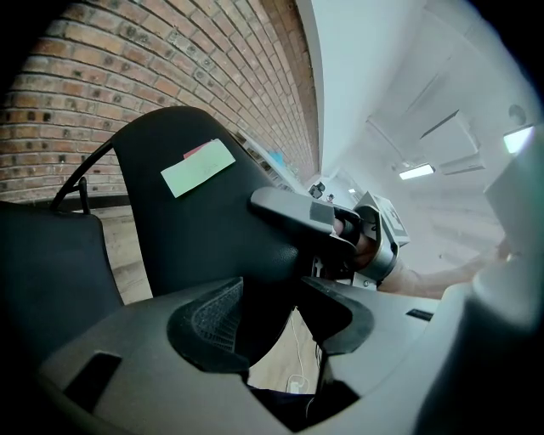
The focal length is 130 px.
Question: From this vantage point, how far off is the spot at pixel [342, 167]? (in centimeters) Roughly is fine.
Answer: roughly 308 cm

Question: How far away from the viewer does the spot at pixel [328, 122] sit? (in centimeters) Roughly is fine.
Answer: roughly 115 cm

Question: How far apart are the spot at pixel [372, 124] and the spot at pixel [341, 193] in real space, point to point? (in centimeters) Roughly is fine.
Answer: roughly 198 cm

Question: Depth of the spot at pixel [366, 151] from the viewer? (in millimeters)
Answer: roughly 2505 mm

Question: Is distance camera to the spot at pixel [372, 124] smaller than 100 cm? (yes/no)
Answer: no

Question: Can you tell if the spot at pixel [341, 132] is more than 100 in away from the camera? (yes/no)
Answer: no

